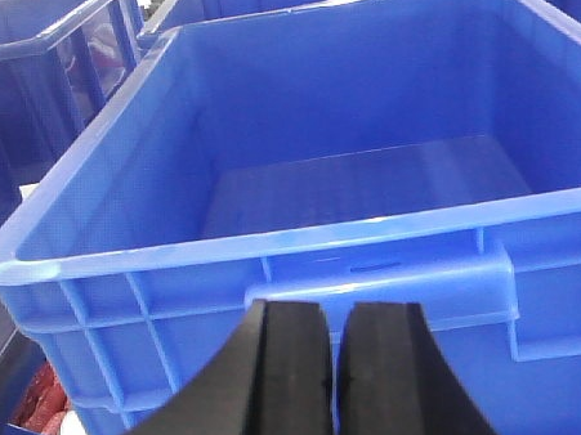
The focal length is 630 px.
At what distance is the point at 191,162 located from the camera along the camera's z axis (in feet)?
1.897

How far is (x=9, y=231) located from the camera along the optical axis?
290 millimetres

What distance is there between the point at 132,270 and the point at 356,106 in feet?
1.384

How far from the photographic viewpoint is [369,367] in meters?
0.095

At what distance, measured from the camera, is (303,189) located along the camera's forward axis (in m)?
0.613

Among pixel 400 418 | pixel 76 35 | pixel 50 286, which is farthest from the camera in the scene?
pixel 76 35

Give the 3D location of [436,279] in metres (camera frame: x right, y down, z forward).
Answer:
(0.055, 0.024, 0.240)

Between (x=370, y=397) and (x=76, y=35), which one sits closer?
(x=370, y=397)

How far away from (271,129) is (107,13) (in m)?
0.305

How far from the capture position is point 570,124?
0.414m

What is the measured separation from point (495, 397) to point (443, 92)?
395mm

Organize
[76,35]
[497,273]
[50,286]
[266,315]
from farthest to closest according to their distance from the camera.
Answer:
1. [76,35]
2. [50,286]
3. [497,273]
4. [266,315]

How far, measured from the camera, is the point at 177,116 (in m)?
0.554

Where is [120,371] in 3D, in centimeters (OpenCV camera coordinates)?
(-7.6, 6.9, 29.1)

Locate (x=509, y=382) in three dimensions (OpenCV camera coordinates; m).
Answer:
(0.099, 0.074, 0.285)

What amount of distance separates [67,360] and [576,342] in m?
0.221

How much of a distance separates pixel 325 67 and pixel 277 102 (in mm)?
60

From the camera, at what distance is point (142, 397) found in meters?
0.296

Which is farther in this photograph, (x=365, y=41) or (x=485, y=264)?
(x=365, y=41)

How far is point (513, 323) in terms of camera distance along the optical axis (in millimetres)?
265

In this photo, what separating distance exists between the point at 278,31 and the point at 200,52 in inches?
3.12

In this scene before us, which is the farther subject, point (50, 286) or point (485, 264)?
point (50, 286)

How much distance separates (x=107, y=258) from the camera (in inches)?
10.09
